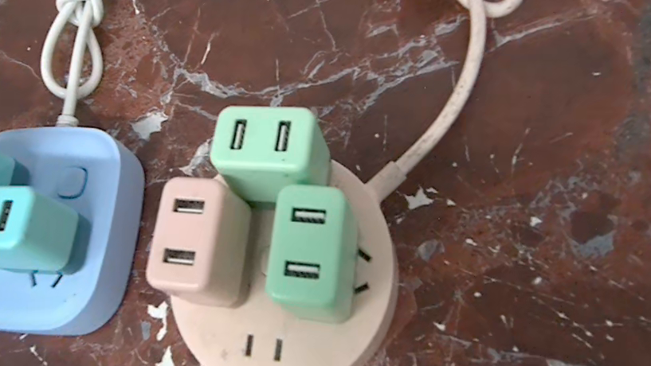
**Question:** How much is the width of the green plug at (307, 252)?
(A) 3.0 cm
(B) 4.3 cm
**Answer:** A

**Question:** How far back from the lens is the green plug at (307, 252)?
(A) 18.6 cm
(B) 8.9 cm
**Answer:** A

**Question:** Could you estimate how far the pink strip at (269, 364) is from the camera?
(A) 11.0 cm
(B) 21.9 cm
(C) 5.5 cm
(D) 2.8 cm
**Answer:** B

**Question:** Distance, the green plug at (307, 252) to the pink strip at (269, 364)?
(A) 9.2 cm
(B) 13.9 cm
(C) 6.1 cm
(D) 21.0 cm
**Answer:** C

